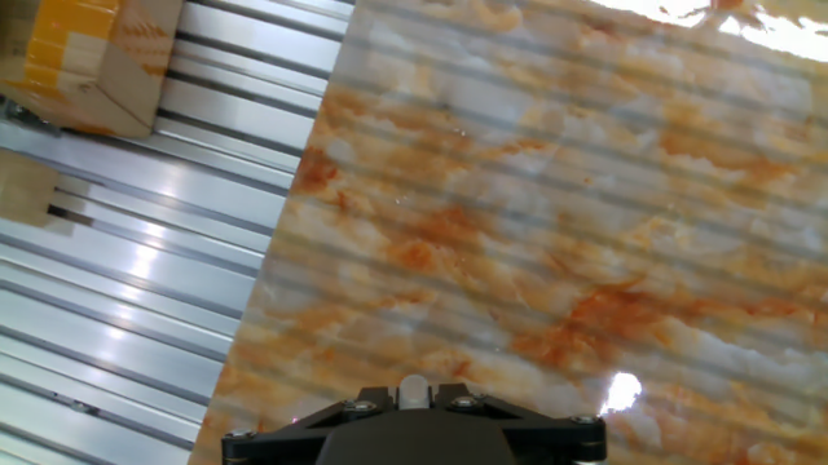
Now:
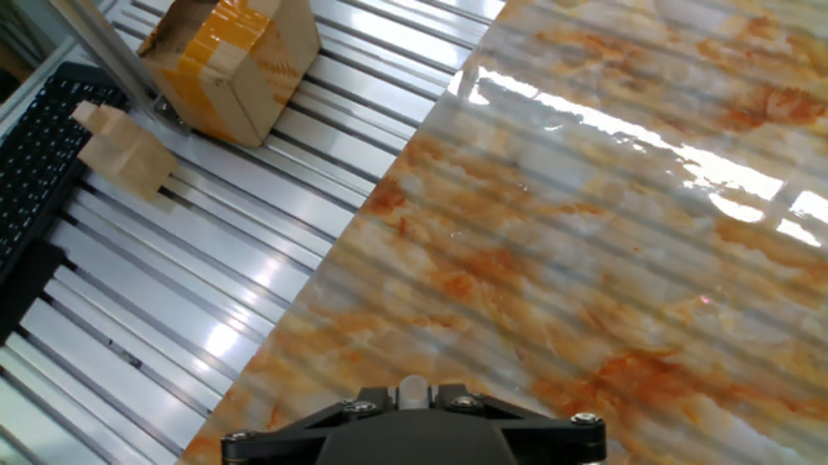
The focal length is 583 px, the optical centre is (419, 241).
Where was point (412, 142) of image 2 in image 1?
[327, 99]
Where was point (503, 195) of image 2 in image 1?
[441, 145]
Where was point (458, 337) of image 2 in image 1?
[429, 311]
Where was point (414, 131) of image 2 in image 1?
[326, 83]
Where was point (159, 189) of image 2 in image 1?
[48, 209]
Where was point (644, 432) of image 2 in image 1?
[623, 363]
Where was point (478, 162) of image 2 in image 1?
[405, 110]
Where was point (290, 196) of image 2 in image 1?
[204, 189]
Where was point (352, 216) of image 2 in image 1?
[283, 200]
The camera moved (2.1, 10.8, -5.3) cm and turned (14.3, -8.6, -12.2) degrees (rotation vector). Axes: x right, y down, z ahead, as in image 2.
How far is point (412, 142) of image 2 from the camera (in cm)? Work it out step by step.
Match in image 1: (327, 99)
Lens distortion: small
Corrected for the turn = (327, 99) rotated by (-14.3, 8.6, 12.2) degrees = (432, 241)
Disparity in y = 241 - 142 = 99 px
Pixels from centre = 241 - 241 = 0 px
Depth = (focal length * move down - pixels from centre * move ahead) / disparity = (583 * 10.8 - 0 * (-5.3)) / 99 = (6296.4 - 0) / 99 = 6296.4 / 99 = 63.6 cm
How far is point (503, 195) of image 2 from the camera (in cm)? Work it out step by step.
Match in image 1: (441, 145)
Lens distortion: small
Corrected for the turn = (441, 145) rotated by (-14.3, 8.6, 12.2) degrees = (534, 307)
Disparity in y = 307 - 195 = 112 px
Pixels from centre = 307 - 241 = 66 px
Depth = (focal length * move down - pixels from centre * move ahead) / disparity = (583 * 10.8 - 66 * (-5.3)) / 112 = (6296.4 - (-349.8)) / 112 = 6646.2 / 112 = 59.3 cm
